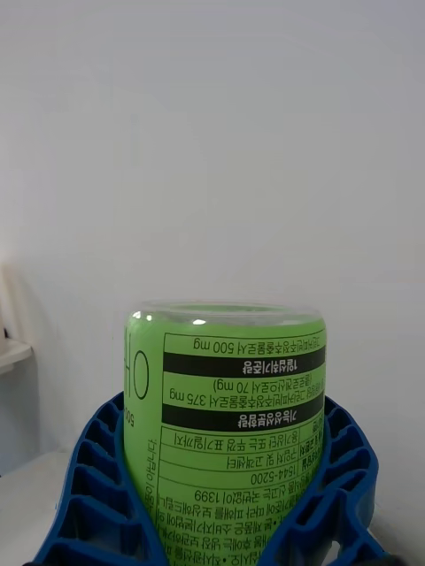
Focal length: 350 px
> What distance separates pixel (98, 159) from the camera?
Around 0.520 meters.
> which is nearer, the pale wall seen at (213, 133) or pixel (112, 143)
The pale wall seen at (213, 133).
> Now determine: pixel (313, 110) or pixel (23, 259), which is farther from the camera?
Pixel (23, 259).
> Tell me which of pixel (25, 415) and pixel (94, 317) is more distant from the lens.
Pixel (25, 415).
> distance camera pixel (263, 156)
Around 0.344 meters.
